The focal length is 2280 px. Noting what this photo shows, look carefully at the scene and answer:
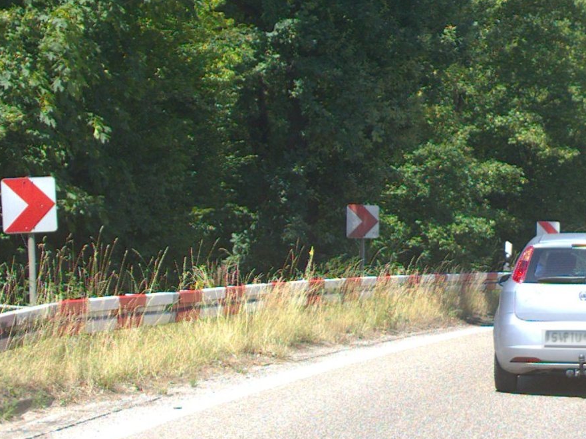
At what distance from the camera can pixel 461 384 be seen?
20.6m

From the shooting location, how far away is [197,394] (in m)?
18.3

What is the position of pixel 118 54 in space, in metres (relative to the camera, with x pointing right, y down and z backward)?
(-2.07, -1.94, -27.19)

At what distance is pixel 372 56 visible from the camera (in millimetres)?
35840

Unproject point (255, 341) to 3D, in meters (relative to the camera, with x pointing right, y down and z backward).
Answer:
(-0.38, 1.25, -23.43)

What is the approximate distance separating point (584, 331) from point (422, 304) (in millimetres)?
13515

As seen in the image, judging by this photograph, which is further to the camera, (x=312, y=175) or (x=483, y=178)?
(x=483, y=178)

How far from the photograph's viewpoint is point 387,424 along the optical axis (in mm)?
16285

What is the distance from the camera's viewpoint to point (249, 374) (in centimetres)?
2094

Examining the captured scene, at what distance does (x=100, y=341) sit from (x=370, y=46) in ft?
57.8

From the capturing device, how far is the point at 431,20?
3684 centimetres

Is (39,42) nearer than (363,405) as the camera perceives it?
No

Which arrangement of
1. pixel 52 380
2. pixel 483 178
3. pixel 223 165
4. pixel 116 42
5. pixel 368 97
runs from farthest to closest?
pixel 483 178
pixel 368 97
pixel 223 165
pixel 116 42
pixel 52 380

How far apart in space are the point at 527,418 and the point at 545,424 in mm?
370

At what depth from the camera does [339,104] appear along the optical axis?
35.1 m

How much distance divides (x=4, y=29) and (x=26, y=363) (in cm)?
926

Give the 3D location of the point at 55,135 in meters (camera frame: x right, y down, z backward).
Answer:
(-2.66, -0.93, -25.73)

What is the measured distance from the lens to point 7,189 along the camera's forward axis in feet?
83.1

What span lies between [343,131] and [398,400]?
18.3 m

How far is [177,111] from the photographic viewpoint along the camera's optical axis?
30.2 meters

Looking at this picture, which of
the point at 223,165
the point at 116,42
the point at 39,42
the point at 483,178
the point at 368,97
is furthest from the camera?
the point at 483,178

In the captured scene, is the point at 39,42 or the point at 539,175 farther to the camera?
the point at 539,175

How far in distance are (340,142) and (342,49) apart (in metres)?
1.45
